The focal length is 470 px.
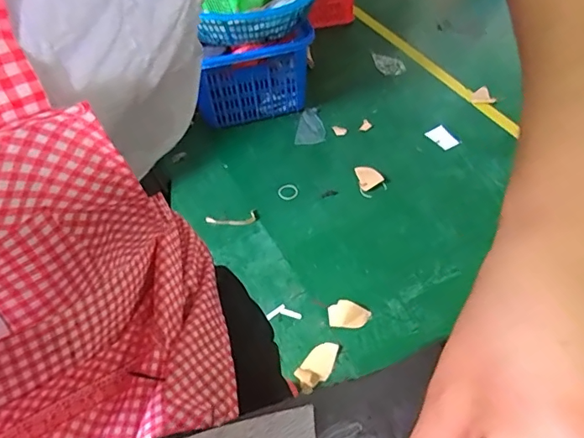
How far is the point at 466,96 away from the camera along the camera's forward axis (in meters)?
1.679

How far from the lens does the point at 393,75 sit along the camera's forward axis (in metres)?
1.796

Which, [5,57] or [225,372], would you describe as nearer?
[5,57]

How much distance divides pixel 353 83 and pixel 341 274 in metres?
0.988

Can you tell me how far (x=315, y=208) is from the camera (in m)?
1.345

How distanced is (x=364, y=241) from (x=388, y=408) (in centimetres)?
109.5

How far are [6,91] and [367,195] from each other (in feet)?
4.079

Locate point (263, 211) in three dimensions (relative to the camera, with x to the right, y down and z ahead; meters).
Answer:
(-0.074, -0.020, 1.328)

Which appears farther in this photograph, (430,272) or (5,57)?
(430,272)

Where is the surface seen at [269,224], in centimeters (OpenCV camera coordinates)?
(-5.4, 1.5, 129.9)

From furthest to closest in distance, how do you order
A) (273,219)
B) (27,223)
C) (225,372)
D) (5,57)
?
(273,219) → (225,372) → (27,223) → (5,57)

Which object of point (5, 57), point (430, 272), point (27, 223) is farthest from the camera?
point (430, 272)

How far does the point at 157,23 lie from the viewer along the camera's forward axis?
0.199 meters

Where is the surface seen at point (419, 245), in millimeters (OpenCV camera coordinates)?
(343, 71, 1232)

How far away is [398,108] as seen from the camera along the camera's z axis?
64.91 inches

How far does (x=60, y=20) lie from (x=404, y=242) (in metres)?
1.150

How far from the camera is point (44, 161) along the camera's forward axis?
0.185 m

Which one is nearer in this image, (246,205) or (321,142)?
(246,205)

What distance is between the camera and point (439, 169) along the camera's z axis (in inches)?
56.16

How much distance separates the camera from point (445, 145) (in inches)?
58.54

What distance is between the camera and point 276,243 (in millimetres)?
1254

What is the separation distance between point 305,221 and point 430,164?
455 mm

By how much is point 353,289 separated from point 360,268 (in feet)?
0.233
